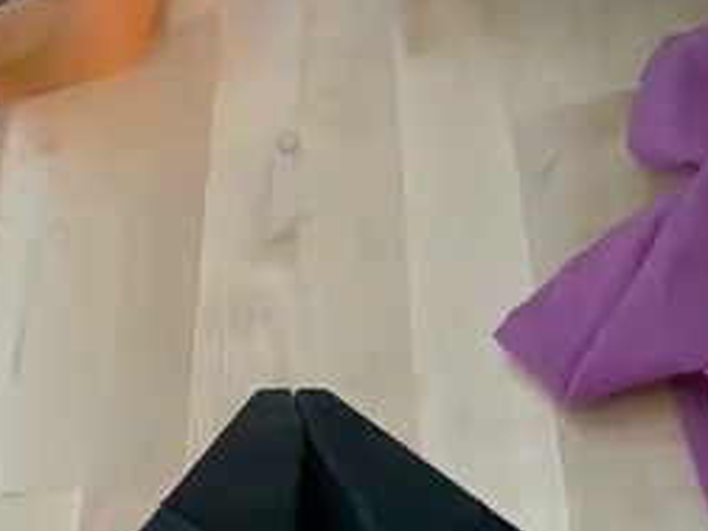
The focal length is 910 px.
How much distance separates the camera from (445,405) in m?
0.332

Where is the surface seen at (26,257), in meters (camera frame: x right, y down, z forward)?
(-0.167, -0.004, 0.447)

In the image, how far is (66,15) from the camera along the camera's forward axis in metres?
0.463

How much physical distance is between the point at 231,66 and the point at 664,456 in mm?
283

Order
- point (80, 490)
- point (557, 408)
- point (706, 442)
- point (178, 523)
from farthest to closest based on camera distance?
point (80, 490) → point (557, 408) → point (706, 442) → point (178, 523)

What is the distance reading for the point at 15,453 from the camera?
385 millimetres

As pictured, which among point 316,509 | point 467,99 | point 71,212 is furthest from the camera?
point 71,212

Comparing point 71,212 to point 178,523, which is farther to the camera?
point 71,212

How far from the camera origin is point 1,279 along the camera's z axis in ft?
1.461

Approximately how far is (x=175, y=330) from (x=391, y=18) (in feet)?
0.599

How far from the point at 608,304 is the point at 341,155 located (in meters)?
0.147

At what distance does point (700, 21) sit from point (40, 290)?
1.024 ft

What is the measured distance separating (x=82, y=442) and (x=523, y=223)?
201mm

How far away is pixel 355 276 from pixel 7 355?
17.5cm

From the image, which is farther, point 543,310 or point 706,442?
point 543,310

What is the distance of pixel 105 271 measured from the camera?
0.424m

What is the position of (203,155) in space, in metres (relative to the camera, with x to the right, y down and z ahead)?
(-0.074, -0.054, 0.442)

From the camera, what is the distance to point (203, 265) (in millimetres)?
404

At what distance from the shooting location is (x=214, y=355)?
37.7cm

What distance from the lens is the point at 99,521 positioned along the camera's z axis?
0.353 meters

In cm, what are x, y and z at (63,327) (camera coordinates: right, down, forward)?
(-13.7, 2.9, 41.5)

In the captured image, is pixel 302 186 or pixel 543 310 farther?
pixel 302 186

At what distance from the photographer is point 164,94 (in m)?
0.476
